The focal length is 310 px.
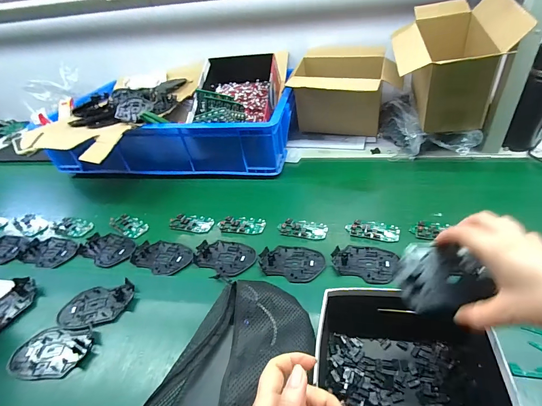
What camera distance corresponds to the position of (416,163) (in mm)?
746

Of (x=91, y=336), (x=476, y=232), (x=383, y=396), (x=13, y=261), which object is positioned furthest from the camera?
(x=13, y=261)

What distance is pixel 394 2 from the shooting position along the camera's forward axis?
1.073 meters

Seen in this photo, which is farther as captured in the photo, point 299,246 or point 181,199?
point 181,199

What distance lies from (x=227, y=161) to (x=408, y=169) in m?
0.456

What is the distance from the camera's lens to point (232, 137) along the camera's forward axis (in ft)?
2.323

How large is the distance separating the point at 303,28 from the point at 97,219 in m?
1.061

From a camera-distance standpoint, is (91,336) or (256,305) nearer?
(256,305)

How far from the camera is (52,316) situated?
20.88 inches

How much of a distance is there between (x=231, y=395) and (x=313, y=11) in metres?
1.311

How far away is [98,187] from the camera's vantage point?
0.862 metres

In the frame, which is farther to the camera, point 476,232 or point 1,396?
point 1,396

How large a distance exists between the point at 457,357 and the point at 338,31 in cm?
125.4

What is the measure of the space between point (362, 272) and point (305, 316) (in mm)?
132

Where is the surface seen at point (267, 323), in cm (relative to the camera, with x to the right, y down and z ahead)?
(-0.3, 16.9, 43.1)

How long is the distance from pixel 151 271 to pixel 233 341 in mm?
245

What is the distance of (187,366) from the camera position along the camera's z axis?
382 millimetres

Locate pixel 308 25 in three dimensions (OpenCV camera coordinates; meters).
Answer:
(0.156, -0.725, 1.240)

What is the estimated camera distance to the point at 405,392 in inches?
14.12

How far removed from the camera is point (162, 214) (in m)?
0.715

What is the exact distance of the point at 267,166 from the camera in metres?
0.741

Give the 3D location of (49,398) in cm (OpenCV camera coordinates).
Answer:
(-29.0, 25.9, 43.5)

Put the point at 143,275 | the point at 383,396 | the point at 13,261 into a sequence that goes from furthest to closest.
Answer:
the point at 13,261 → the point at 143,275 → the point at 383,396
